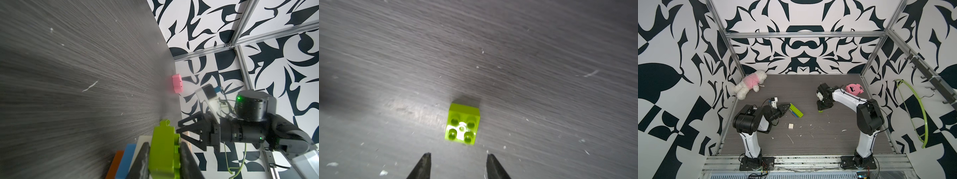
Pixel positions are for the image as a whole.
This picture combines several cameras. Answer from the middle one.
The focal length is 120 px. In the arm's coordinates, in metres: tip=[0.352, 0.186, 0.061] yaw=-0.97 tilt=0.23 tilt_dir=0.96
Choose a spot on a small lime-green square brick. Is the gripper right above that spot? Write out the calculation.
Small lime-green square brick: at (462, 126)
Spot straight below the gripper: (471, 139)
Offset right in the image: about -0.009 m
Offset up in the image: about 0.013 m
Image right, in the arm's axes = (cos(yaw), sin(yaw)) = (cos(-0.97), sin(-0.97)) = (0.565, -0.825)
Image up, in the arm's axes = (-sin(yaw), cos(yaw)) = (0.825, 0.565)
Move = offset right * image right + offset up * image up = -0.009 * (0.565, -0.825) + 0.013 * (0.825, 0.565) = (0.006, 0.015) m
Target = tip + move = (0.352, 0.186) + (0.006, 0.015) = (0.358, 0.201) m
Distance to move = sqrt(0.006^2 + 0.015^2) = 0.016 m
Lined up (within 0.02 m)? 0.016 < 0.02, so yes
